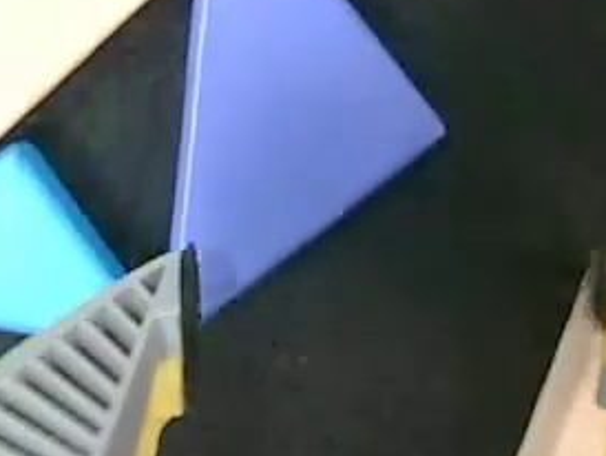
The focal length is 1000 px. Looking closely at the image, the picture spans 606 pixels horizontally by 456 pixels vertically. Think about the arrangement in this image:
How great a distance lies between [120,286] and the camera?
11.5cm

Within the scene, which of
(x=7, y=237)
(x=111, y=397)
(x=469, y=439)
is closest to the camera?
(x=111, y=397)

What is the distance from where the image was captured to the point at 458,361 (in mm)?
149

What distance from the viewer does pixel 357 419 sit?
0.489ft

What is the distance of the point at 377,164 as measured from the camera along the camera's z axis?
0.444 feet

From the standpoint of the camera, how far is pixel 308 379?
146mm

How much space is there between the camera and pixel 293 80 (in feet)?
0.426

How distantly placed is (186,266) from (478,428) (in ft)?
0.185

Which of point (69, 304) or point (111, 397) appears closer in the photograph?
point (111, 397)

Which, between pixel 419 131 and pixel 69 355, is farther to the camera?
pixel 419 131

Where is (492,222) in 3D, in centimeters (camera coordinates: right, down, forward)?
(2.6, -0.1, 14.2)

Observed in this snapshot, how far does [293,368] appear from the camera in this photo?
0.145 metres

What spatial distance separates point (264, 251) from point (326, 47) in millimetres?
30

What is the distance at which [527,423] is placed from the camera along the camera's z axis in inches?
6.08

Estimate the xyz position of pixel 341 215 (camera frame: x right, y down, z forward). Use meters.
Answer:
(0.005, -0.002, 0.138)

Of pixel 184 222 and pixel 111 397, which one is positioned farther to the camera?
pixel 184 222

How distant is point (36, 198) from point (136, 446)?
0.135ft

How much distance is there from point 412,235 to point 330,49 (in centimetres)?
3.0

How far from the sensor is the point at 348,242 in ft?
0.465

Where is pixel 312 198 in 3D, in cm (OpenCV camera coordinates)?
(0.1, -0.4, 13.6)

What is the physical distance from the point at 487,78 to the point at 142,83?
4.6cm

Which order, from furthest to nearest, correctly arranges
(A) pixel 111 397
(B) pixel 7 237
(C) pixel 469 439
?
(C) pixel 469 439, (B) pixel 7 237, (A) pixel 111 397

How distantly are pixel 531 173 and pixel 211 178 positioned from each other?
44 mm
